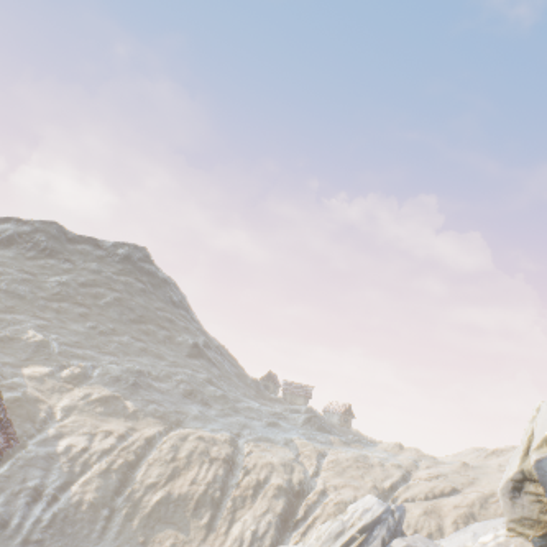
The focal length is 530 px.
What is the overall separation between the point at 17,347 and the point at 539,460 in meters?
68.9

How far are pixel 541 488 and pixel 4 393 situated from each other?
2133 inches

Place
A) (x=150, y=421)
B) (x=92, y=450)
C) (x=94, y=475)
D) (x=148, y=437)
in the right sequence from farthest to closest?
(x=150, y=421) → (x=148, y=437) → (x=92, y=450) → (x=94, y=475)

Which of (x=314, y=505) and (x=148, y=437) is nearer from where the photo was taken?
(x=314, y=505)

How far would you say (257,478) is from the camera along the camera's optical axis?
56.4 meters

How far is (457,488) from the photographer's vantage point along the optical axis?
58.8 m

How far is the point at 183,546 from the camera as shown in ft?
152

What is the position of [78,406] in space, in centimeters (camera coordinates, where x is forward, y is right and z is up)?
(6557, -2274, -1542)

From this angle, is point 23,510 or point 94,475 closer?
point 23,510

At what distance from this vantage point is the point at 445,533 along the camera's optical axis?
47699 millimetres

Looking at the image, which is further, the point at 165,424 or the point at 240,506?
the point at 165,424

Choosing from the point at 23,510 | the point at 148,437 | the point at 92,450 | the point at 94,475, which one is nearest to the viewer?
the point at 23,510

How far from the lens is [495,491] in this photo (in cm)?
5519

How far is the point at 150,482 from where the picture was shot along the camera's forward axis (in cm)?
5315

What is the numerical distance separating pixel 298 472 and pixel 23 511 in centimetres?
2777

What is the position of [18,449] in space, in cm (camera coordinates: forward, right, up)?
(5337, -2386, -1641)

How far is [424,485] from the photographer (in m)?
59.6

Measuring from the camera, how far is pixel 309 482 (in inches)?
2408

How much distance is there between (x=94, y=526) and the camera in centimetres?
4600

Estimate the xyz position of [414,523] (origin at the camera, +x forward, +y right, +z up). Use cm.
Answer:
(4908, 1317, -2255)

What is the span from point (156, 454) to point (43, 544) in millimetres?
16326

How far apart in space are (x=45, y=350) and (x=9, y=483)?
110ft

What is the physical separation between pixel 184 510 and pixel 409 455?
1579 inches
